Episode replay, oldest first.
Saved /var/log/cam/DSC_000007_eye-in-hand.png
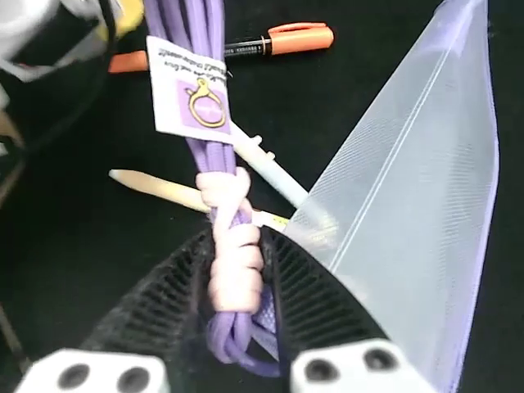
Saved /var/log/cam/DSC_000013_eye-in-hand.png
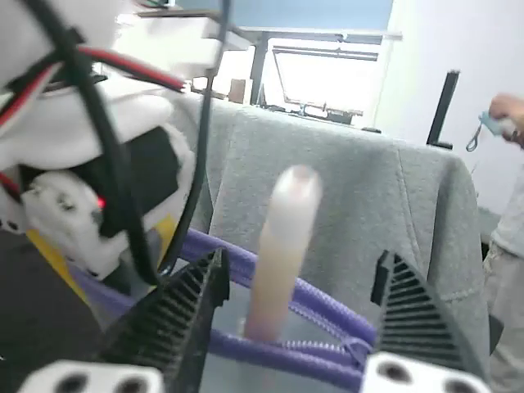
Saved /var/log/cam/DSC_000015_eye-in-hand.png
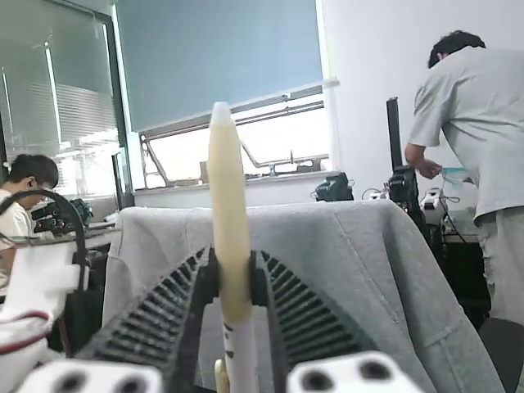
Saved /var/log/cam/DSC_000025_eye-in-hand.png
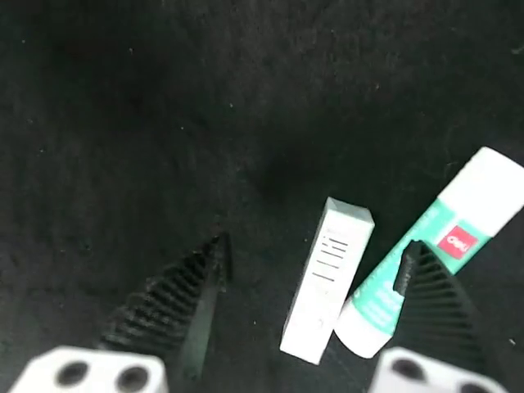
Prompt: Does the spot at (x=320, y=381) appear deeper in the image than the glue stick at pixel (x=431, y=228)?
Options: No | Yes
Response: Yes

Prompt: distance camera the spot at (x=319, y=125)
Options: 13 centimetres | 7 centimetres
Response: 13 centimetres

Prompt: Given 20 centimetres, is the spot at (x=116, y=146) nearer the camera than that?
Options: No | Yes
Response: Yes

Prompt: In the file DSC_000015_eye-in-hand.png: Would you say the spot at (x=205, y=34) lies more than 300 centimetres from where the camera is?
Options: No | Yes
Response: No

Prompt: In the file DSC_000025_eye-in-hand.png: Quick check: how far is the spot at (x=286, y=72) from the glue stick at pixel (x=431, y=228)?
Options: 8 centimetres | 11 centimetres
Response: 8 centimetres

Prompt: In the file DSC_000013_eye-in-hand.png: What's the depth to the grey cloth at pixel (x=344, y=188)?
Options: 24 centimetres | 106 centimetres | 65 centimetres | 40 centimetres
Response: 40 centimetres

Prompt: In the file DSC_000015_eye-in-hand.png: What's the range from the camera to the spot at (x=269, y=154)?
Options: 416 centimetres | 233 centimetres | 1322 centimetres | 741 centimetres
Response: 233 centimetres

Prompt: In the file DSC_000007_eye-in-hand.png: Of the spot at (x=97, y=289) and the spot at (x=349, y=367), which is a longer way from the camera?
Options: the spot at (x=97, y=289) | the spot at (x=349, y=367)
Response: the spot at (x=97, y=289)

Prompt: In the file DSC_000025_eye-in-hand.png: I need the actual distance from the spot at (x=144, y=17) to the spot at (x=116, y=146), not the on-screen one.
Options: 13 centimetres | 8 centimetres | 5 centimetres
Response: 5 centimetres

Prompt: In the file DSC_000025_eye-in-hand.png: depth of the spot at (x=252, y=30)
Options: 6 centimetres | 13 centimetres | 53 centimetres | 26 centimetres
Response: 13 centimetres

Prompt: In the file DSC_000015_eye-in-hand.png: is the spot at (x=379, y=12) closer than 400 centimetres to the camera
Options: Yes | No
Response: Yes

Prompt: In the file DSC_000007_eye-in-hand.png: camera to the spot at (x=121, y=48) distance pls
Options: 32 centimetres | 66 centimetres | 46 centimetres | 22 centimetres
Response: 22 centimetres

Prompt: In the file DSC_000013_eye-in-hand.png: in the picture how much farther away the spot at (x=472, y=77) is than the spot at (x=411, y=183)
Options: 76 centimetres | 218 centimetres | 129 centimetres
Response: 129 centimetres

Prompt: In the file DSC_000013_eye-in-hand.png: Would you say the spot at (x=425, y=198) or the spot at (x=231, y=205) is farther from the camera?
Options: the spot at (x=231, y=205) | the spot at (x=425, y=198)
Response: the spot at (x=231, y=205)

